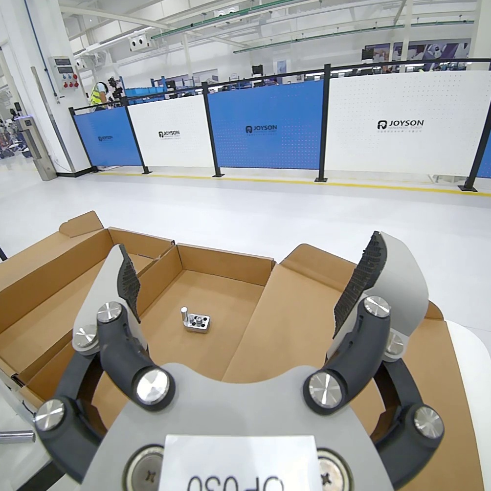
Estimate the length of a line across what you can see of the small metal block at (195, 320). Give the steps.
Physical size ~ 4.7 cm
Opposite edges: (182, 316), (209, 326)
Size in pixels = sqrt((209 - 182)**2 + (326 - 316)**2) = 29 px
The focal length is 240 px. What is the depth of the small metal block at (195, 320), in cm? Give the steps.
Depth = focal length * physical size / size in pixels = 240 * 4.7 / 29 = 38.9 cm
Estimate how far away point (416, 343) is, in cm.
30.1
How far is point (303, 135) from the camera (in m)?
2.252
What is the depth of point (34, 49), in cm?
345.9
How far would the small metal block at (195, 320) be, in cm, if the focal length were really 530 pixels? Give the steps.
Depth = focal length * physical size / size in pixels = 530 * 4.7 / 29 = 85.9 cm
